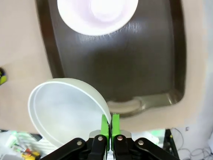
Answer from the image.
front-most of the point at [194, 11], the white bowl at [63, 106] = The white bowl at [63, 106].
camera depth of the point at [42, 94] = 15.9 centimetres.
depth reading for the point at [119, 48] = 27.5 centimetres.
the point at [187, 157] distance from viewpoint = 176.6 centimetres.
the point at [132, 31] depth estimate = 25.8 centimetres.
